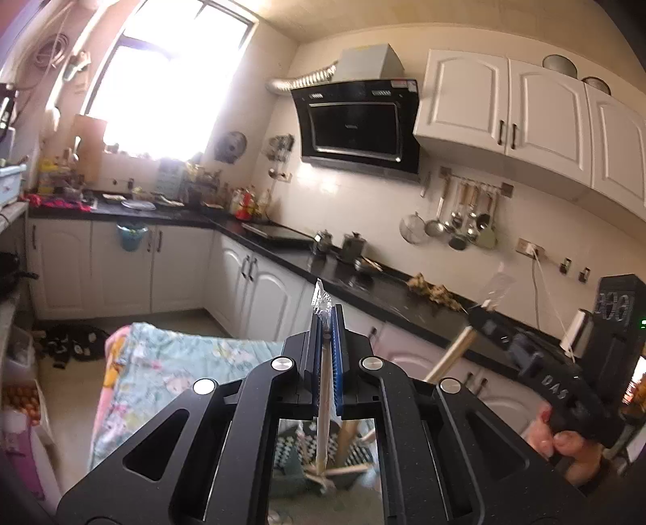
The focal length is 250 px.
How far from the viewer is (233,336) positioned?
1.455 meters

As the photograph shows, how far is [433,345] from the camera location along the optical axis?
0.744m

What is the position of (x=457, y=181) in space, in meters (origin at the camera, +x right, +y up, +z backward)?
(0.741, 0.415, -1.184)

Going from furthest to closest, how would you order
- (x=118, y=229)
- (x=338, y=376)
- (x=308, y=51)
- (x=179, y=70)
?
(x=308, y=51) → (x=179, y=70) → (x=118, y=229) → (x=338, y=376)

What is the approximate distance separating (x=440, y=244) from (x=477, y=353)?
0.738 metres

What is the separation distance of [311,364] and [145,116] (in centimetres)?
210.0

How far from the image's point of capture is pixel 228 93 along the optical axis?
5.617 feet

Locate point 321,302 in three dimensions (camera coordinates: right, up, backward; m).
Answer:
(-0.001, -0.023, -0.128)

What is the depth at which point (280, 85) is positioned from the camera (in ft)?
5.947

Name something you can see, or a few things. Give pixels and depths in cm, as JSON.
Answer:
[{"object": "range hood", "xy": [355, 120], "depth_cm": 131.0}, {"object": "patterned teal cloth", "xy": [169, 363], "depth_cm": 48.9}]

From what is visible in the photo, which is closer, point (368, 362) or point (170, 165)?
point (368, 362)

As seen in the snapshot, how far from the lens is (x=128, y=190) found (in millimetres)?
1360

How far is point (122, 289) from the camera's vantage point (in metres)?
1.111

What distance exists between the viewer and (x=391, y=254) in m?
1.420

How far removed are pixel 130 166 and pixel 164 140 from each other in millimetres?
342

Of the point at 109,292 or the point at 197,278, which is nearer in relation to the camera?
the point at 109,292

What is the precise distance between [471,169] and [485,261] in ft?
1.664

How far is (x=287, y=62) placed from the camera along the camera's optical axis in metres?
1.965
